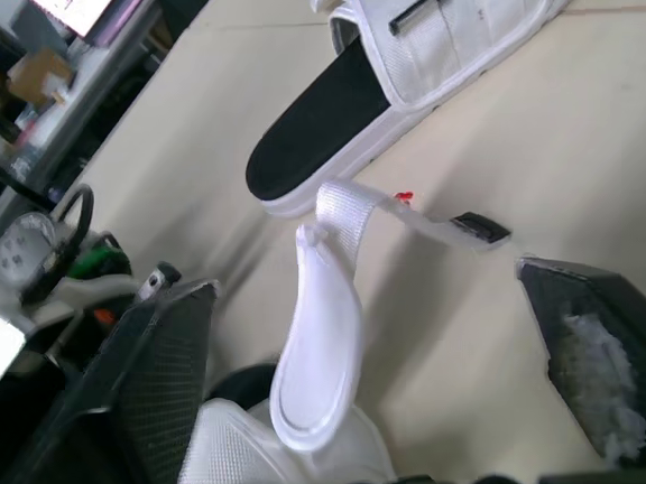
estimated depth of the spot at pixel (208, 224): 36.4 cm.
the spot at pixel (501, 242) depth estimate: 19.0 cm.
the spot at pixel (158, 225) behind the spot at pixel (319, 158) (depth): 14.6 cm.
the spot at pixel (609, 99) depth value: 19.3 cm.
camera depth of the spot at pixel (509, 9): 22.8 cm.
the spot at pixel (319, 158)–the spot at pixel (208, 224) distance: 13.2 cm.
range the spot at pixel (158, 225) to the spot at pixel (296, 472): 34.0 cm.
